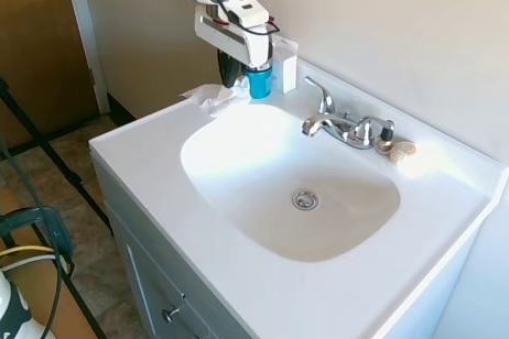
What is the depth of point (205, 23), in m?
0.889
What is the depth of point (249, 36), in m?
0.786
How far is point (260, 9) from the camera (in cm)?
80.6
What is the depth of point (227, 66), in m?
0.894
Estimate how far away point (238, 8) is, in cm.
79.0
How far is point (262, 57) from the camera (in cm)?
82.1
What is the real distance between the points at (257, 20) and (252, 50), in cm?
5.4
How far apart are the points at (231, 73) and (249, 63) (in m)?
0.096
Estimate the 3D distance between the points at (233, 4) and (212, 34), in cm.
11.4
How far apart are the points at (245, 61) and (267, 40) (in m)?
0.059
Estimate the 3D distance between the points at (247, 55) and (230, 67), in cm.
8.6
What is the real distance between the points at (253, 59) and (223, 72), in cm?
13.1
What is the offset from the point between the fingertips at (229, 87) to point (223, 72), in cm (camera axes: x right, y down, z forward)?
-1.1, -3.2, -2.3
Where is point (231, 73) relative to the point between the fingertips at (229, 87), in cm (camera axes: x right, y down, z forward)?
1.0, -2.8, -3.6
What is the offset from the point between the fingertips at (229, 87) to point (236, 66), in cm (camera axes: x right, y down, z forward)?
1.9, -4.2, -3.9
